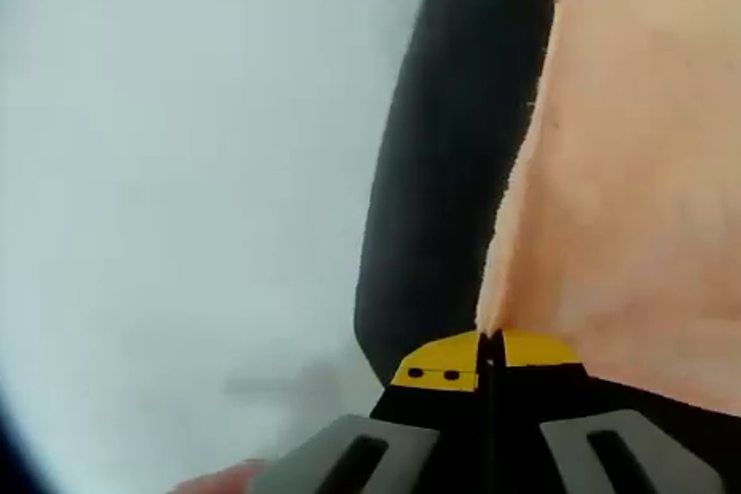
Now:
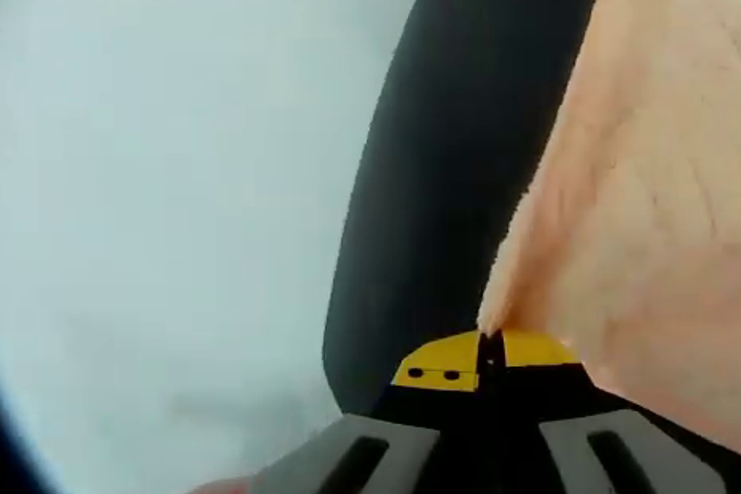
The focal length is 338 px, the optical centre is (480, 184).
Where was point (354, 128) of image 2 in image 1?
[372, 133]
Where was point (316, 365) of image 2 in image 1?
[350, 339]
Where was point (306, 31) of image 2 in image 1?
[323, 53]
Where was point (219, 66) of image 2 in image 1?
[250, 90]
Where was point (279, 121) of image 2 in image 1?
[308, 133]
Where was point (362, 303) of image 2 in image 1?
[388, 279]
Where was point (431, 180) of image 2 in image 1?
[437, 177]
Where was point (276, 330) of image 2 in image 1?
[315, 310]
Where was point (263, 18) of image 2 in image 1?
[284, 45]
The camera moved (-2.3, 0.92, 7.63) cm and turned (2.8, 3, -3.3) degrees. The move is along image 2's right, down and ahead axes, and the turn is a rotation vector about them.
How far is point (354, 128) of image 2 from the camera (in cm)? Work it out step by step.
Match in image 1: (372, 133)
Lens distortion: too large to triangulate
Depth ~ 42.9 cm
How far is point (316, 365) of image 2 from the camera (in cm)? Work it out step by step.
Match in image 1: (350, 339)
Lens distortion: too large to triangulate
Depth ~ 39.0 cm
